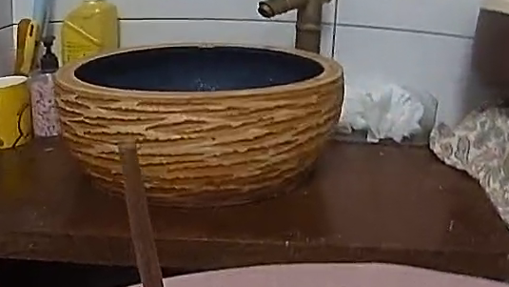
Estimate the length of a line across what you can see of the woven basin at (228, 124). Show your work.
Real size ≈ 32.4 cm
Edge pixels: (62, 124), (334, 124)
Size in the image = 334 - 62 = 272 px
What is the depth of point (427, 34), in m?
0.970
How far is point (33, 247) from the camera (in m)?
0.609
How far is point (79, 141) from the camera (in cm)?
64.4
